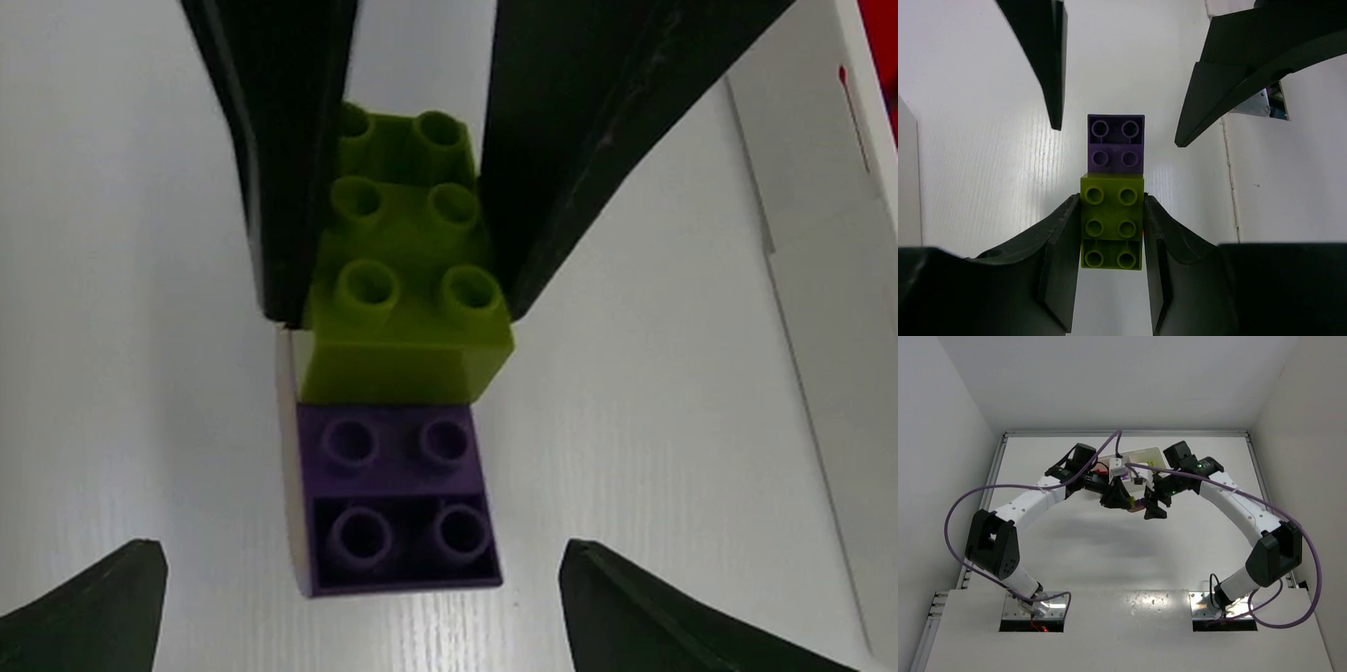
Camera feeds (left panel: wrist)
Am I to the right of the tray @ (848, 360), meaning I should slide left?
no
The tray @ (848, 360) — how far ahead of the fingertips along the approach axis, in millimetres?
around 130 mm
